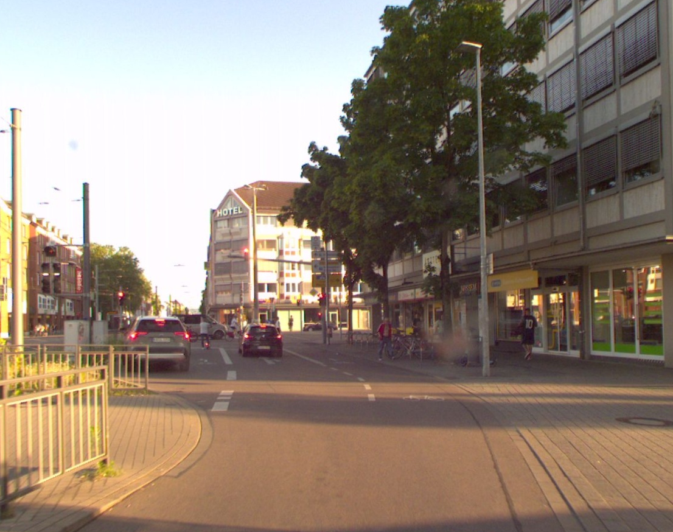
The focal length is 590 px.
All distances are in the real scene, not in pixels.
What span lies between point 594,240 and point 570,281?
1831 millimetres

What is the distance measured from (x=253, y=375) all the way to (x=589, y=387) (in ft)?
27.4

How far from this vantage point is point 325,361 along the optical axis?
872 inches

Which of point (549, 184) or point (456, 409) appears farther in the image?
point (549, 184)

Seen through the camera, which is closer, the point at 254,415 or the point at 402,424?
the point at 402,424

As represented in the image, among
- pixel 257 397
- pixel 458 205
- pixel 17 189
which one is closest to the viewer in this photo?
pixel 257 397

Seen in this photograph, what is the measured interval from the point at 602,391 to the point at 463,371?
5677 millimetres

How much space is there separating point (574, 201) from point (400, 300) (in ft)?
45.5

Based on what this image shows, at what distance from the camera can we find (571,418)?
8.56 m

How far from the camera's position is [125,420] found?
26.1 feet

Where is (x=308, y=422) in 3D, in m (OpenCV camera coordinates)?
(-0.40, 2.20, 8.22)

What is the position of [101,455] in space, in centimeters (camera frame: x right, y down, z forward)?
(-218, 174, 526)

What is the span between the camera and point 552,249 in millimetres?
21344

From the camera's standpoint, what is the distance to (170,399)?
10.5 m

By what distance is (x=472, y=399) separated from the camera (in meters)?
10.6

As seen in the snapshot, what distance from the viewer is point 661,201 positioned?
54.7 feet

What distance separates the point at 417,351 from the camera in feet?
71.7

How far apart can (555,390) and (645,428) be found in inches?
161

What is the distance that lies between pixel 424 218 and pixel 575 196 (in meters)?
5.87

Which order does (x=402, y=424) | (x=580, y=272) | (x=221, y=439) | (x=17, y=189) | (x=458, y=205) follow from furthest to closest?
(x=580, y=272) → (x=458, y=205) → (x=17, y=189) → (x=402, y=424) → (x=221, y=439)

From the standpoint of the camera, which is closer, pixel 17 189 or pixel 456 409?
pixel 456 409

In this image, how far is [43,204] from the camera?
21.0 metres

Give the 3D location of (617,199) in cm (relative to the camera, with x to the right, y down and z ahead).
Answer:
(840, -192, 1835)
